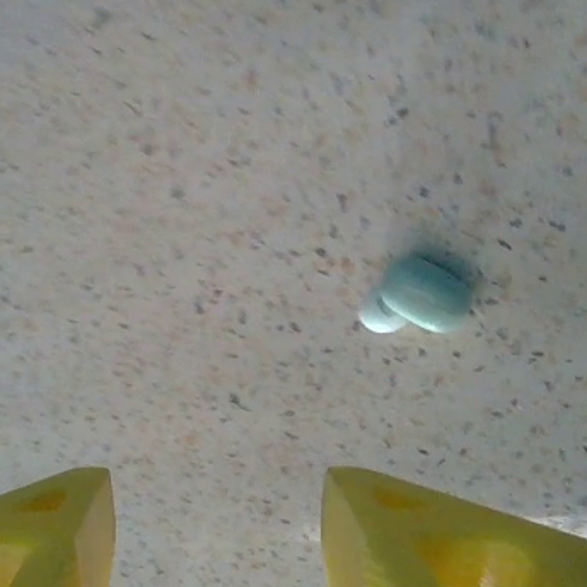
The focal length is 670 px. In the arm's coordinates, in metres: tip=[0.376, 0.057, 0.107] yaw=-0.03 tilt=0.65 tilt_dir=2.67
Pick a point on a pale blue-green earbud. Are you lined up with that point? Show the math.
Pale blue-green earbud: pixel (422, 294)
Spot straight below the gripper: (415, 336)
Error right in the image: about 0.002 m
Error up in the image: about 0.011 m
Image right, in the arm's axes = (cos(yaw), sin(yaw)) = (cos(-0.03), sin(-0.03)) = (1.000, -0.030)
Image up, in the arm's axes = (-sin(yaw), cos(yaw)) = (0.030, 1.000)
Move = error right * image right + error up * image up = 0.002 * (1.000, -0.030) + 0.011 * (0.030, 1.000) = (0.002, 0.011) m
New position = tip + move = (0.376, 0.057) + (0.002, 0.011) = (0.378, 0.068) m
Length of the move = sqrt(0.002^2 + 0.011^2) = 0.011 m
Lined up (within 0.02 m)? 0.011 < 0.02, so yes
